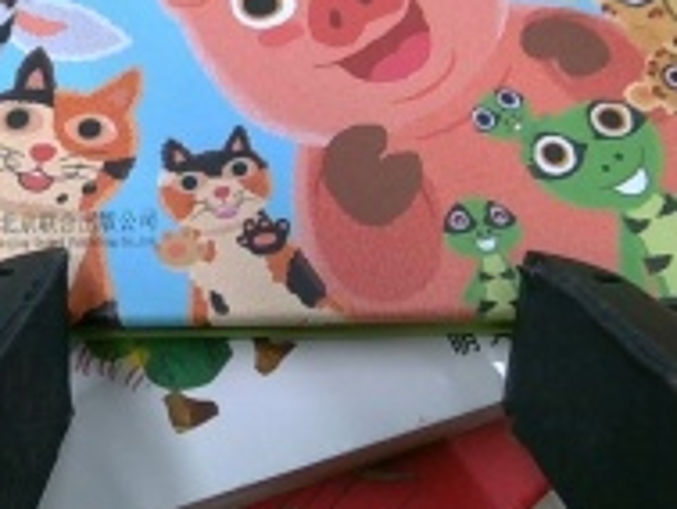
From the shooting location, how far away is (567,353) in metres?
0.083

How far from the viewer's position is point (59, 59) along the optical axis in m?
0.098

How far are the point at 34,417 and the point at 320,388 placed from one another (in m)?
0.042

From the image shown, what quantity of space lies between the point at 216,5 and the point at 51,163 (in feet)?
0.104

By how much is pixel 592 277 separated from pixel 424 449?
0.142 feet

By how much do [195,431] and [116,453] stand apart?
1.1 centimetres

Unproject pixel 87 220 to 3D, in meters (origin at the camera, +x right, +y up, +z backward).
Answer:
(-0.030, 0.004, -0.091)

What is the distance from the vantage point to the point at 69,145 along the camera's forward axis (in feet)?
0.308

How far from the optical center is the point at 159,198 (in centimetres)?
9.4

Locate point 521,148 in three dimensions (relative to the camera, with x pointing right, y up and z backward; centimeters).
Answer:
(2.3, 1.4, -10.4)

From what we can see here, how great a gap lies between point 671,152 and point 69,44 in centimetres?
8.0

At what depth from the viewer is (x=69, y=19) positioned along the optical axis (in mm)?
101

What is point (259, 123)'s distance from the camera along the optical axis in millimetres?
99

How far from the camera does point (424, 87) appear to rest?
0.105 metres

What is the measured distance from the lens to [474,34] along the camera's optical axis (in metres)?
0.109

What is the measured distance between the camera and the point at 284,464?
0.334ft

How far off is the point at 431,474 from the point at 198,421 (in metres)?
0.036

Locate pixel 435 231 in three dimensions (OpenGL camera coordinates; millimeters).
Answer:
(11, 3, -99)
